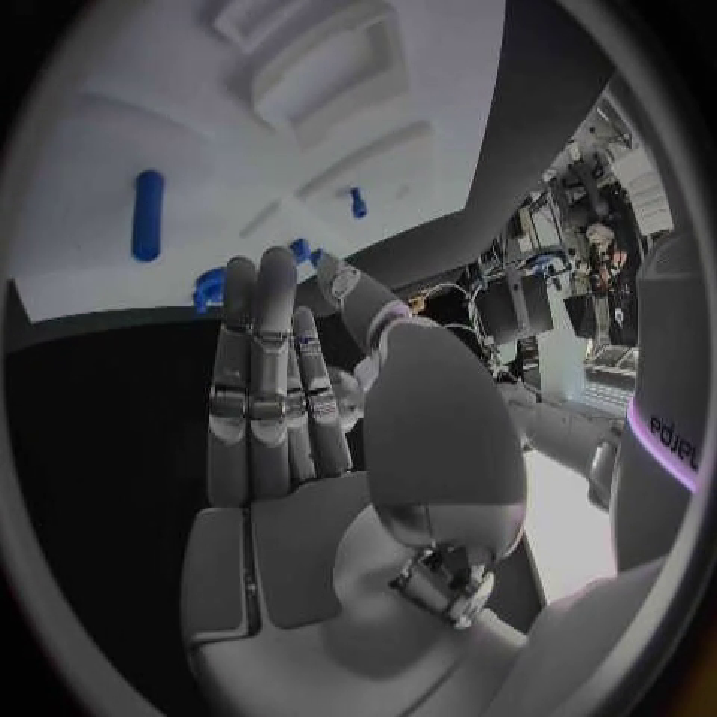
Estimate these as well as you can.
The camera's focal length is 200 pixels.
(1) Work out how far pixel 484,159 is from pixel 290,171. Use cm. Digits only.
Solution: 18.5
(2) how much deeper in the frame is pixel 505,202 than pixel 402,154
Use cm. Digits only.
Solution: 9.6
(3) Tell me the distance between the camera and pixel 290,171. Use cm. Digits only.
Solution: 11.1
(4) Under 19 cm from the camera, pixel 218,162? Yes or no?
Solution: Yes.
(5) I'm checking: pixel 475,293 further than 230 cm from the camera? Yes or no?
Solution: No.
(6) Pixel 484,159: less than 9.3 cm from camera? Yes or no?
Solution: No.
